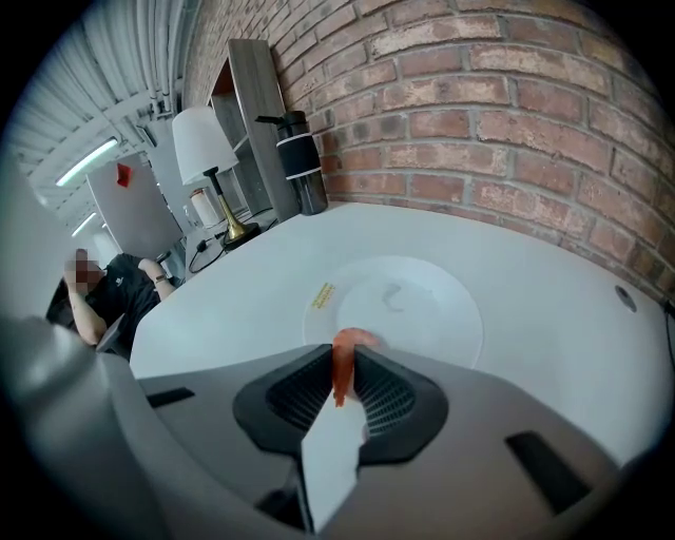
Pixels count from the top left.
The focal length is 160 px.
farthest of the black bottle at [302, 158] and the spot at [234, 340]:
The black bottle at [302, 158].
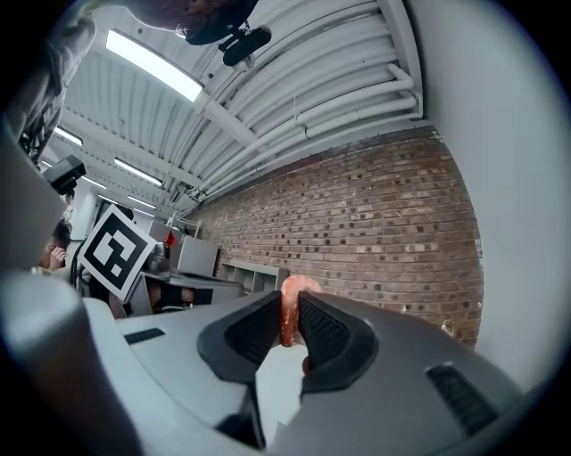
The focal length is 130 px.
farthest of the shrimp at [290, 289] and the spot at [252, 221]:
The spot at [252, 221].
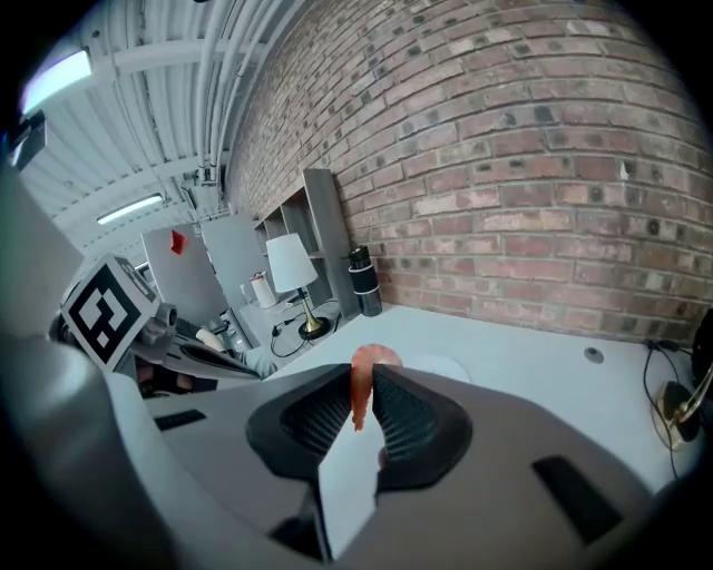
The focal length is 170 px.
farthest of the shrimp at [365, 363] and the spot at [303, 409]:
The shrimp at [365, 363].
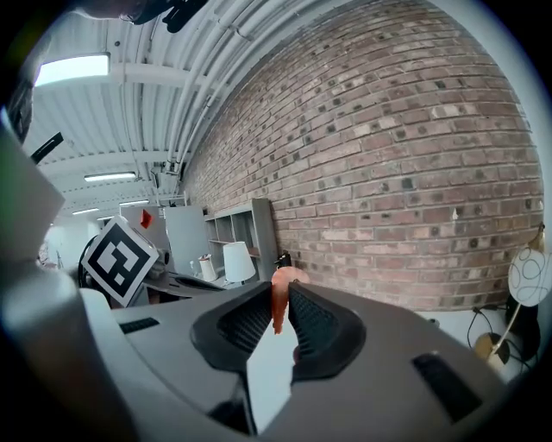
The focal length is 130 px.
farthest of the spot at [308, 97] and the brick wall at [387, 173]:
The spot at [308, 97].
